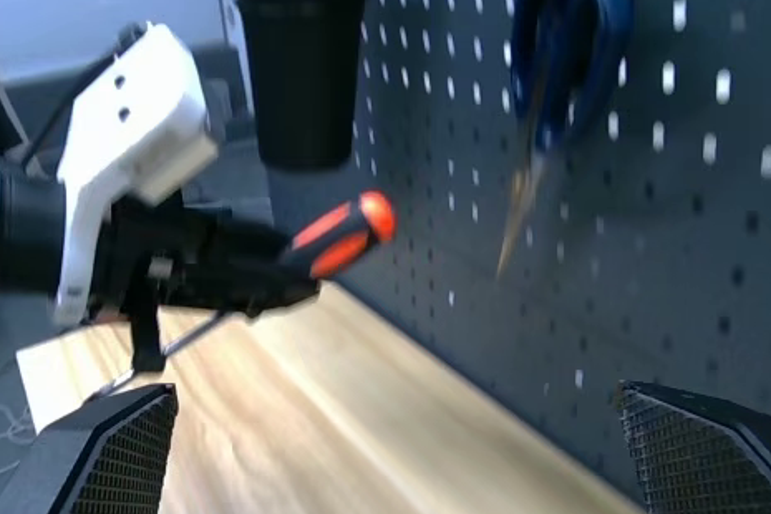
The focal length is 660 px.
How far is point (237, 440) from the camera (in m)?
0.461
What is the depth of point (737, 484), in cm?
7.5
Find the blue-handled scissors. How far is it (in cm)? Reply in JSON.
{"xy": [572, 29], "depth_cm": 27.7}
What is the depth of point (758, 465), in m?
0.071
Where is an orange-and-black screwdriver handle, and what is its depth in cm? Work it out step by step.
Pixel: (358, 226)
Endpoints: (290, 270), (389, 207)
Size in pixels = sqrt((389 - 290)**2 + (270 - 207)**2) = 117 px
Actual size ~ 5.4 cm
Depth = focal length * actual size / size in pixels = 660 * 5.4 / 117 = 30.5 cm
